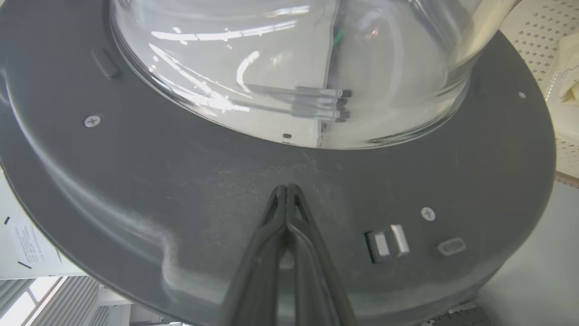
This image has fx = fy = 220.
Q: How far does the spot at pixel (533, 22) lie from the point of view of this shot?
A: 39.4 cm
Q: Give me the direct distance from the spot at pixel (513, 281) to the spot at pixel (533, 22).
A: 49.1 cm
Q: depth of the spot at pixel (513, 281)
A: 39.9 cm
